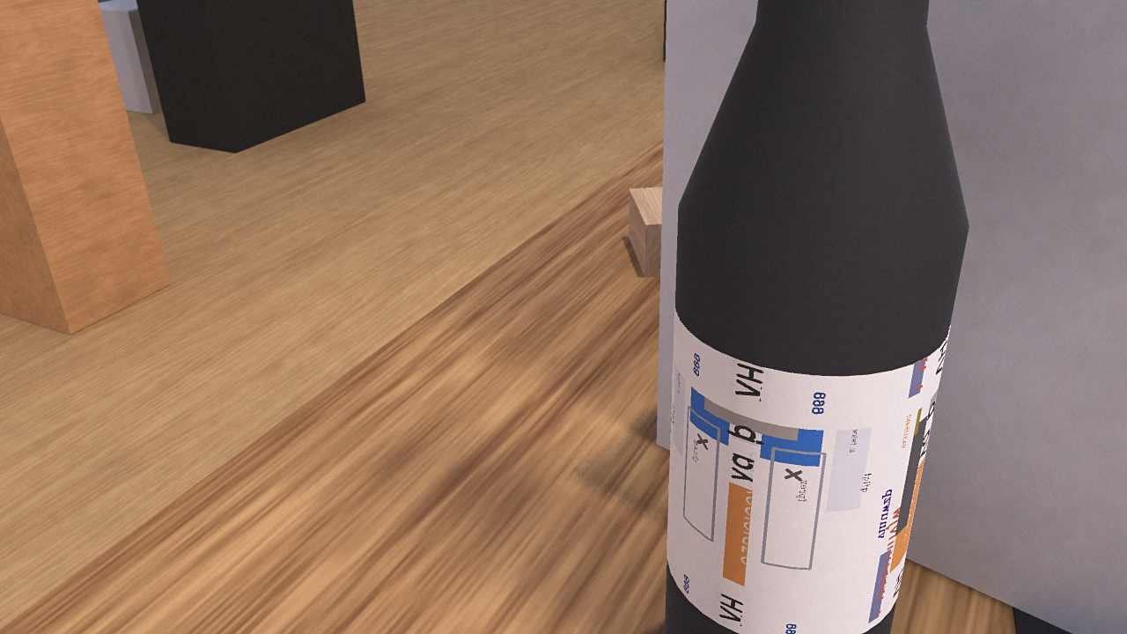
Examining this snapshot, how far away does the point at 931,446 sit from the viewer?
27.5 cm

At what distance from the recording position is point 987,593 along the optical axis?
0.281 metres

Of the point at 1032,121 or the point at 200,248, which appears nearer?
the point at 1032,121

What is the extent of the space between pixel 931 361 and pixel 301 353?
1.533 m

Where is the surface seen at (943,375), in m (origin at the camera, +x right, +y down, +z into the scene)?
(0.109, 0.017, 0.263)

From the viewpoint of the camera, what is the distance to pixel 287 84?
2.766 meters

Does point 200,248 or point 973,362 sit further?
point 200,248

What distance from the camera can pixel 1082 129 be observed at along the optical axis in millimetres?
216

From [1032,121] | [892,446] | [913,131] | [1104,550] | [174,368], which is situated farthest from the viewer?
[174,368]

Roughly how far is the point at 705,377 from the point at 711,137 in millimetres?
51

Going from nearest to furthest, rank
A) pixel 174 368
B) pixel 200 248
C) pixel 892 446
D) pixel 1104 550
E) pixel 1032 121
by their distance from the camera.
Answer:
pixel 892 446, pixel 1032 121, pixel 1104 550, pixel 174 368, pixel 200 248

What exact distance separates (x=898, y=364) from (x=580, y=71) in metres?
3.334

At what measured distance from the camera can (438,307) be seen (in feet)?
1.517

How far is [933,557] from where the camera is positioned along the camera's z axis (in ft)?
0.949

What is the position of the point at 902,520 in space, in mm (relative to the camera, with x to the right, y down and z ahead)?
(78, 47, 210)

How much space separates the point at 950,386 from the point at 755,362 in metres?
0.106

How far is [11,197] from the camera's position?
5.242 ft

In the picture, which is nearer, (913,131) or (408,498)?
(913,131)

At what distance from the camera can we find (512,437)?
0.363 metres

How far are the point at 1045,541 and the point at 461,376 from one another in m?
0.234

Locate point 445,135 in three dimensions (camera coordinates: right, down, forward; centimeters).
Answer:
(-35.3, -54.2, 274.5)

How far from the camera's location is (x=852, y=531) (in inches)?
7.95

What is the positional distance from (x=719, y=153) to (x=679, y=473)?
79mm
